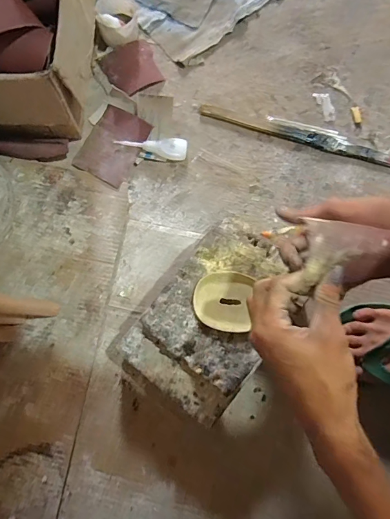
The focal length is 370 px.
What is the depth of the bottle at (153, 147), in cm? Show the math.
Edge pixels: (113, 142), (187, 142)
True size ≈ 11.3 cm
Size in pixels = 187 - 113 = 74 px
Distance = focal length * true size / size in pixels = 370 * 11.3 / 74 = 56.5 cm
